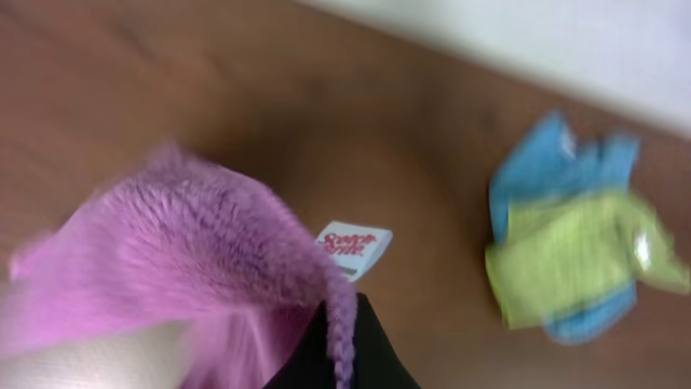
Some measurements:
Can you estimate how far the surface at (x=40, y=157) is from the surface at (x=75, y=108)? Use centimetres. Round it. 5 cm
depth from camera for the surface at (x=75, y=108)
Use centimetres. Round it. 32 cm
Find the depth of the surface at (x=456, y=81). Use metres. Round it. 0.43 m
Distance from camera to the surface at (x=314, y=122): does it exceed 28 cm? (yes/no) Yes
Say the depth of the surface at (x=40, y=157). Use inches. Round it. 12 in
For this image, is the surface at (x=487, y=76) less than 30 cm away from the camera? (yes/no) No
